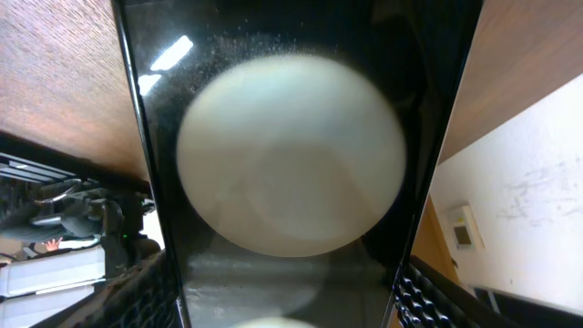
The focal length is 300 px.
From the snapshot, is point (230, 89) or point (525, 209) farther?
point (525, 209)

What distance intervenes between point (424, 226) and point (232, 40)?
43.91 inches

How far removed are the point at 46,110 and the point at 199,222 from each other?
30.5cm

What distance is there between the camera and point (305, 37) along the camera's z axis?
61mm

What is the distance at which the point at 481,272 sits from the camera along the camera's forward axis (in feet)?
2.66

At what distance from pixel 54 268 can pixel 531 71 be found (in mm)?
795

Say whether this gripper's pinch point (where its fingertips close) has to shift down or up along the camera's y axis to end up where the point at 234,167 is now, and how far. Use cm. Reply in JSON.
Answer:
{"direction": "up", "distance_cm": 3.3}

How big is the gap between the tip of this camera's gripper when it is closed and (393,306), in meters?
0.04

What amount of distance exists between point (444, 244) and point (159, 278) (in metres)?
1.12

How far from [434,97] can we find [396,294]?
0.06 metres

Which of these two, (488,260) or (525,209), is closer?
(525,209)

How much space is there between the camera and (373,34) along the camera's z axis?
0.198ft

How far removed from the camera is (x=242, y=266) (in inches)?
3.38

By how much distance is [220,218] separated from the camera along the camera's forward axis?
0.08 metres

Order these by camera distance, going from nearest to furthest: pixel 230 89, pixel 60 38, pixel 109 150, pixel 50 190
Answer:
pixel 230 89, pixel 60 38, pixel 109 150, pixel 50 190

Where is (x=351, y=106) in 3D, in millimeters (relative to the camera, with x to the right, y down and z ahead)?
(13, -13, 67)

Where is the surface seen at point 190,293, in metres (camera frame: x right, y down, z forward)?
(-0.031, 0.040, 0.091)

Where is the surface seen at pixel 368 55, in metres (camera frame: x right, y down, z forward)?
(0.016, -0.023, 0.062)

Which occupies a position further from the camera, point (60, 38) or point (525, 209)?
point (525, 209)

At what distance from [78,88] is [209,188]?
264mm

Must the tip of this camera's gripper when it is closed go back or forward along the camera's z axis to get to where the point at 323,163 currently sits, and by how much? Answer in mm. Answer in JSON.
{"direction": "back", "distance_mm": 23}

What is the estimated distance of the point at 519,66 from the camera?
0.38m

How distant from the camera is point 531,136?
548 millimetres

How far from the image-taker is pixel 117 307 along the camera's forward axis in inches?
2.45

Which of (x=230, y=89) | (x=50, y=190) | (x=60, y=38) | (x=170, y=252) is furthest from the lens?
(x=50, y=190)

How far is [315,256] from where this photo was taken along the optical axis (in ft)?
0.28

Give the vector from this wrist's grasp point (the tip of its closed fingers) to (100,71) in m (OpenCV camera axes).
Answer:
(-0.161, -0.112, 0.152)
